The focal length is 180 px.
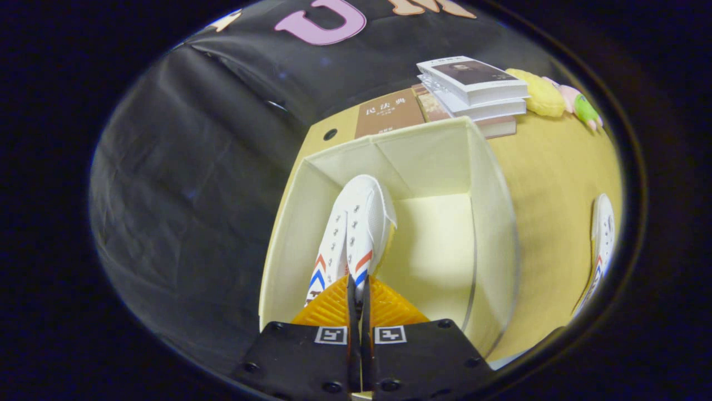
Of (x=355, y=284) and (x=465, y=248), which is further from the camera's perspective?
(x=465, y=248)

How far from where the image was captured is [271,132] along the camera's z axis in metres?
0.69

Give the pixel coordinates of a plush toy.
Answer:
[556, 98]

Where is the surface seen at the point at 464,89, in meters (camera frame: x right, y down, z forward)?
(0.172, -0.224, 0.201)

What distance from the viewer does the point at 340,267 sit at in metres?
0.15

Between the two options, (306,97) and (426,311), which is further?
(306,97)

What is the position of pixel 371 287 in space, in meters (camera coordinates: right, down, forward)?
(0.008, 0.065, 0.117)

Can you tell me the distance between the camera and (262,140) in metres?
0.66

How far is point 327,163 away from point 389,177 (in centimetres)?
8.4

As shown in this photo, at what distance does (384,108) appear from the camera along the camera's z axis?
0.40m

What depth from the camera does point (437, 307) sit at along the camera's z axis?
0.683 ft

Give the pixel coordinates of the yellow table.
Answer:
[556,184]

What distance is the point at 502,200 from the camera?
0.09 m

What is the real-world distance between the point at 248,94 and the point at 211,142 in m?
0.32

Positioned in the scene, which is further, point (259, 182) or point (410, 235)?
point (259, 182)

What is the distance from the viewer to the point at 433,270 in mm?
234

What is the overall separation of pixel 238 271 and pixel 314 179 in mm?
600

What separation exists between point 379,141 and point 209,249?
2.229 feet

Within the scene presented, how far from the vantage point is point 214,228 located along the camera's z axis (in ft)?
1.64
